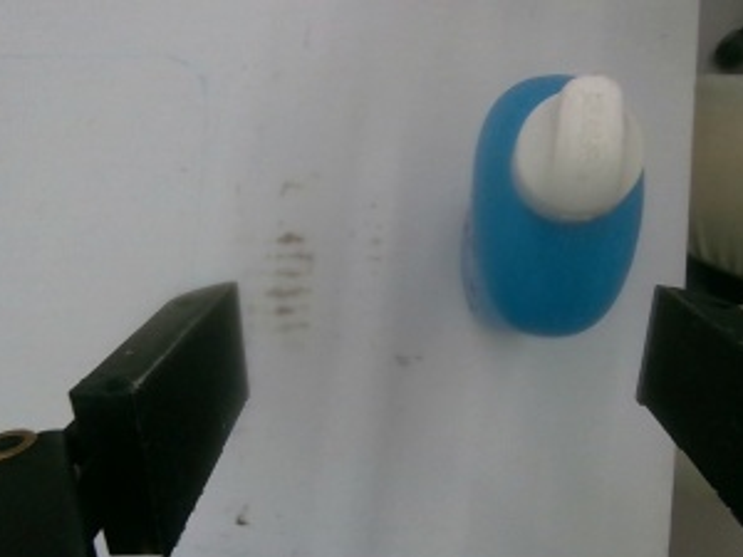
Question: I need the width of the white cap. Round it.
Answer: Roughly 0.03m

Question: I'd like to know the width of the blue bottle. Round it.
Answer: Roughly 0.05m

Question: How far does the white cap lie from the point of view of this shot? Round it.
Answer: Roughly 0.13m

